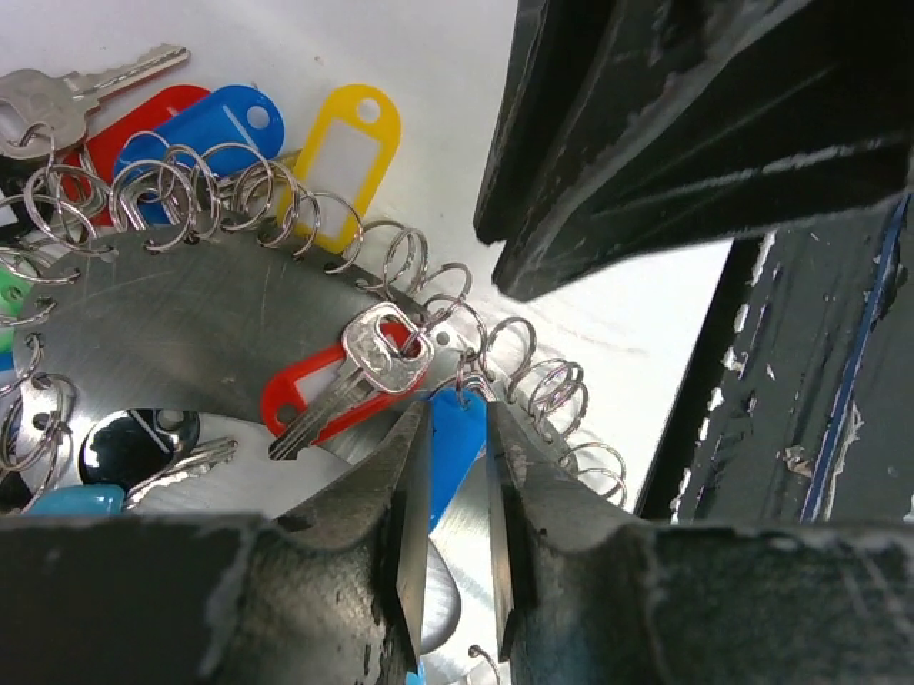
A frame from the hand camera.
A tool is carried from the blue tag seen at (80, 500) straight over to the red tag seen at (280, 393). Does it head left or right in the picture?
=> right
If we cropped this photo down to only its left half, would the red tag seen at (280, 393) still be in it?
=> yes
